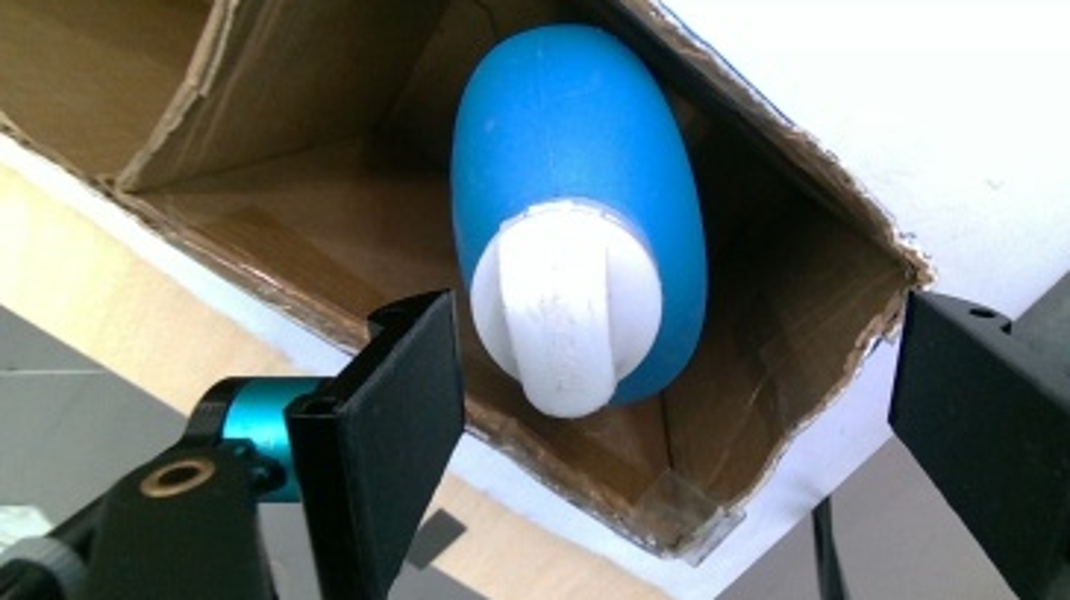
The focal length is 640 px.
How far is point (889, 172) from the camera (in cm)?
29.5
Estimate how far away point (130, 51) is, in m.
0.180
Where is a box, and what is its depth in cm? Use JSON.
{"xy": [239, 89], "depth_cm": 14.2}
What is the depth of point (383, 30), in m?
0.207
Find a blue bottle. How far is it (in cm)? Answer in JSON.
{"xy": [574, 192], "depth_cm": 11.4}
